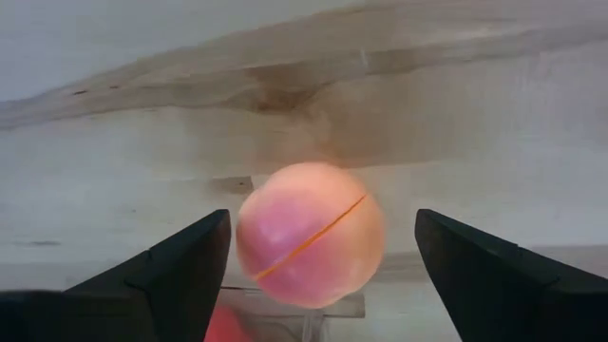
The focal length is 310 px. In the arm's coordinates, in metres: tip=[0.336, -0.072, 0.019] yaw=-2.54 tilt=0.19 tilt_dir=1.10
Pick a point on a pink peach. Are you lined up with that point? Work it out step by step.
Pink peach: pixel (310, 246)
Where the gripper would land: (332, 223)
Gap right in the picture: about -0.005 m
Gap up in the picture: about 0.003 m
Picture right, in the arm's axes = (cos(yaw), sin(yaw)) = (cos(-2.54), sin(-2.54)) = (-0.824, -0.566)
Picture up, in the arm's axes = (-sin(yaw), cos(yaw)) = (0.566, -0.824)
Move = gap right * picture right + gap up * picture up = -0.005 * (-0.824, -0.566) + 0.003 * (0.566, -0.824) = (0.006, 0.000) m
Goal = tip + move = (0.336, -0.072) + (0.006, 0.000) = (0.342, -0.072) m
Length of the move = sqrt(0.006^2 + 0.000^2) = 0.006 m
Lined up (within 0.02 m)? 0.006 < 0.02, so yes
